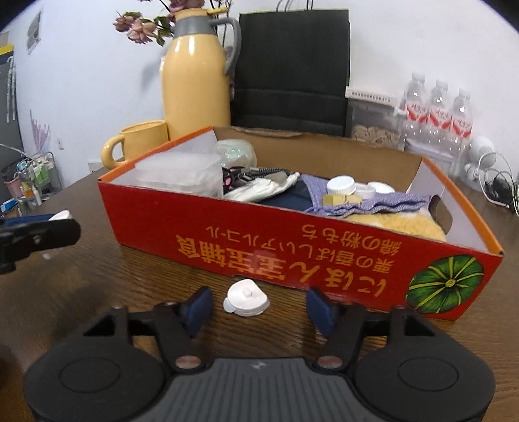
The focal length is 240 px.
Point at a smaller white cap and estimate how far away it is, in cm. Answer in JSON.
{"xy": [341, 185], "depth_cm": 22.0}
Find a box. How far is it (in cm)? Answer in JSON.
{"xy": [379, 268], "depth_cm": 13.3}
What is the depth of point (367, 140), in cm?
41.8
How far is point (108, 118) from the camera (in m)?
0.805
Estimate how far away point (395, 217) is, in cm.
15.6
